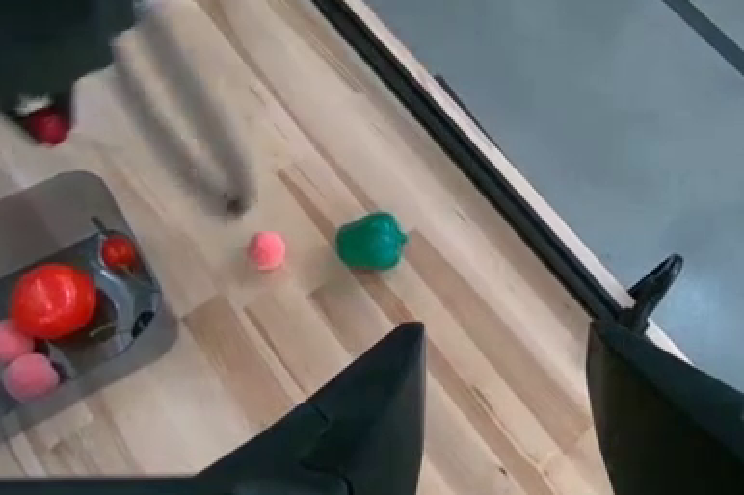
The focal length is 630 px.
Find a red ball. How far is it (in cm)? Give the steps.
Position in the image: (29, 376)
Opposite edges: (7, 388), (51, 366)
Size in the image = sqrt((51 - 7)**2 + (388 - 366)**2) = 49 px
Actual size ~ 3.3 cm
Depth = focal length * actual size / size in the image = 630 * 3.3 / 49 = 42.4 cm
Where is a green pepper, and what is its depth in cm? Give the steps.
Position in the image: (372, 239)
Opposite edges: (336, 240), (405, 240)
Size in the image = 405 - 336 = 69 px
Actual size ~ 5.8 cm
Depth = focal length * actual size / size in the image = 630 * 5.8 / 69 = 53.0 cm
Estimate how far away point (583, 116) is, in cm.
172.8
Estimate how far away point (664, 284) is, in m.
0.530
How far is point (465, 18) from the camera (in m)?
1.820
